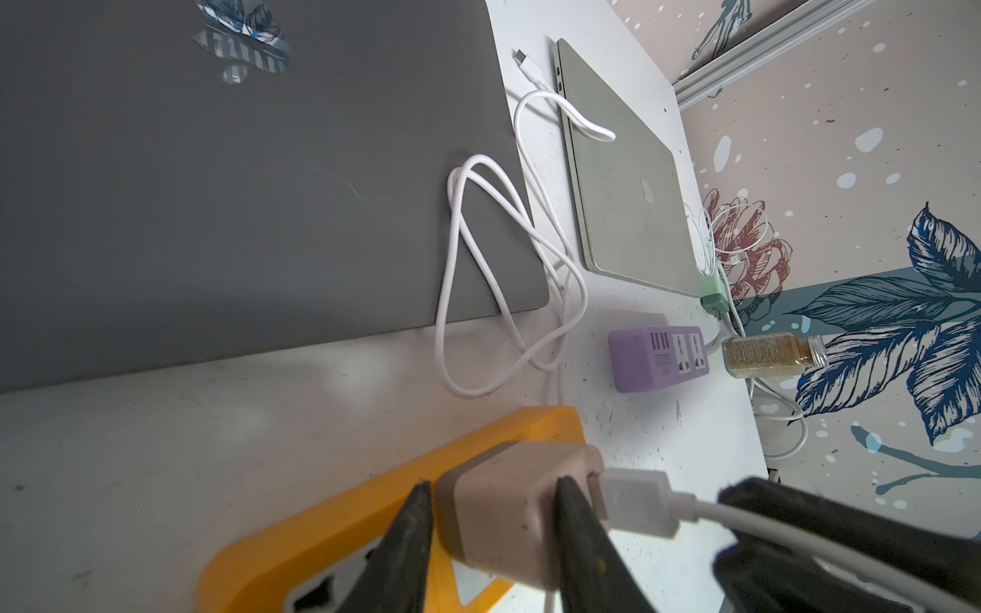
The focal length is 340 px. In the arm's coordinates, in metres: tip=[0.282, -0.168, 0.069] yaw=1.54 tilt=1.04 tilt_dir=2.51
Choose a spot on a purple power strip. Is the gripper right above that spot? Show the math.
Purple power strip: at (659, 354)
Spot straight below the gripper: (488, 494)
Gap right in the picture ≈ 0.221 m
Gap up in the picture ≈ 0.066 m
Picture right, in the arm's axes = (cos(yaw), sin(yaw)) = (cos(1.54), sin(1.54)) = (0.031, 1.000)
Picture up, in the arm's axes = (-sin(yaw), cos(yaw)) = (-1.000, 0.031)
Move = gap right · picture right + gap up · picture up = 0.221 · (0.031, 1.000) + 0.066 · (-1.000, 0.031) = (-0.059, 0.223) m
New position = tip + move = (0.282, -0.168) + (-0.059, 0.223) = (0.223, 0.055) m
Distance to move = √((-0.059)² + 0.223²) = 0.231 m
Lined up (within 0.02 m)? 0.231 ≥ 0.02, so no
